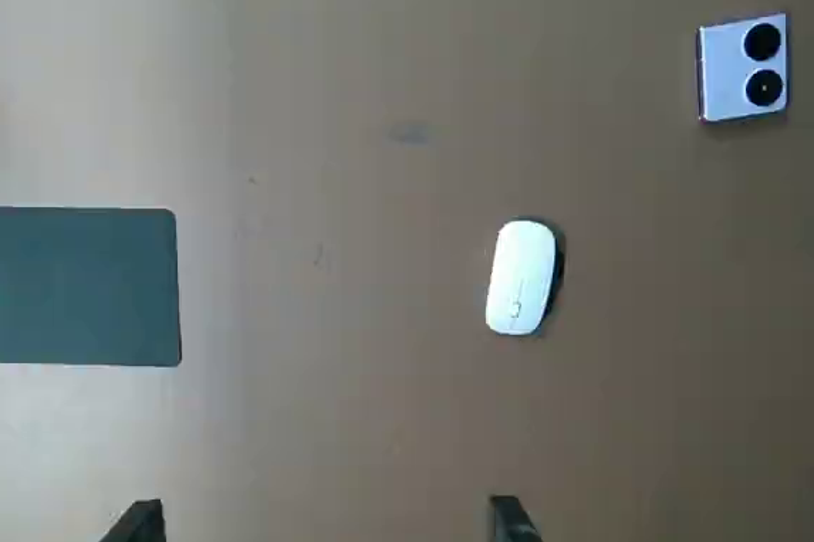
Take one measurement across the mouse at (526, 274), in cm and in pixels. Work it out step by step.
Real size ≈ 11.3 cm
Endpoints: (516, 335), (535, 220)
Size in the image = sqrt((535 - 516)^2 + (335 - 220)^2) = 117 px
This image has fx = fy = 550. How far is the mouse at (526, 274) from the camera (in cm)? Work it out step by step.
Depth = focal length * real size / size in the image = 550 * 11.3 / 117 = 53.1 cm
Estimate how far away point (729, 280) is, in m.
0.542
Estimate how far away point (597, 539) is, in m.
0.594
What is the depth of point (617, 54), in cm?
51.1
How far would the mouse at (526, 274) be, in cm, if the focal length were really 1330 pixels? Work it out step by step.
Depth = focal length * real size / size in the image = 1330 * 11.3 / 117 = 128.5 cm
